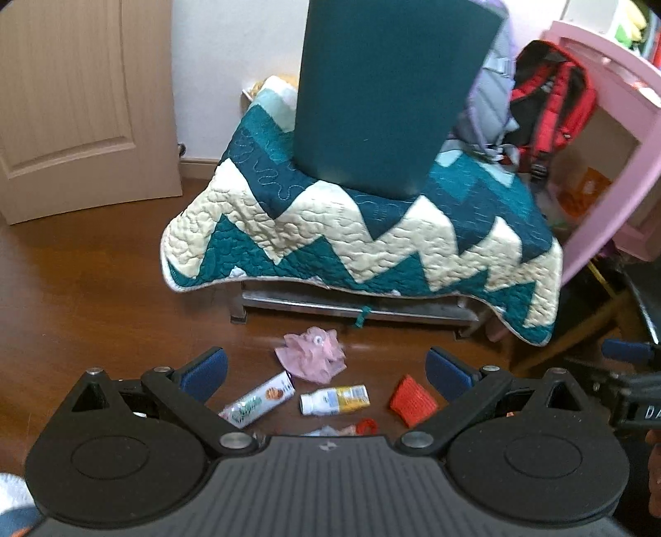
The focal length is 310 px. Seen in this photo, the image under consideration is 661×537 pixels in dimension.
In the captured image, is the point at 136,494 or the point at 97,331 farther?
the point at 97,331

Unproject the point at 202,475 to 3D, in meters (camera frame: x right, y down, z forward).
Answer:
(-0.024, 0.038, 0.046)

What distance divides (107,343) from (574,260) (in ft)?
3.36

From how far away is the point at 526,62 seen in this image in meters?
0.50

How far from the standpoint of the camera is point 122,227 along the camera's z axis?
75.6 cm

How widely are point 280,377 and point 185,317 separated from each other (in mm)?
273

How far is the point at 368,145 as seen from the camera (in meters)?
0.35

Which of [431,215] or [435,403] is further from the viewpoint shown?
[435,403]

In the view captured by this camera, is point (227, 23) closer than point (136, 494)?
No

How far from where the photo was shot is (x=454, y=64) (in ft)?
0.80

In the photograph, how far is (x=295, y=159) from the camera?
40.5cm

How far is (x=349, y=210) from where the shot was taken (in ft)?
1.29

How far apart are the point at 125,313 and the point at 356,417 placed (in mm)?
580

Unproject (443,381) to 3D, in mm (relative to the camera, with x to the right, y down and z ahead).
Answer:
(46, 42, 111)

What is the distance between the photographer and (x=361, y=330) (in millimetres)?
718

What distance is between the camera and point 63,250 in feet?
2.20

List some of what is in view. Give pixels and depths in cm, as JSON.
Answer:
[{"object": "crumpled pink wrapper", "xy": [311, 353], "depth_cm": 57.1}, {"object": "white packet", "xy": [258, 399], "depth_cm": 52.5}, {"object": "bottle", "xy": [335, 400], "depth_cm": 56.3}]

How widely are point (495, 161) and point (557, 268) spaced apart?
0.26 m
